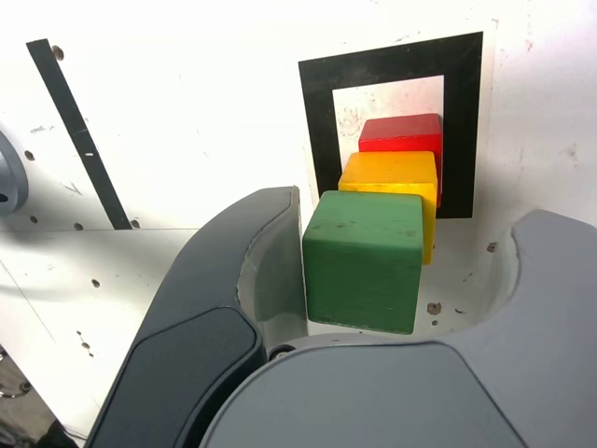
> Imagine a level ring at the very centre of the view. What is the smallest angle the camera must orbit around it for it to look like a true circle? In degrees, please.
33
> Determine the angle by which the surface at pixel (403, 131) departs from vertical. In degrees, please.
3
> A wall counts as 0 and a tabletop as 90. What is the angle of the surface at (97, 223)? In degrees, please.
90
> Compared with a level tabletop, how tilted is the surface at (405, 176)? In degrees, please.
89
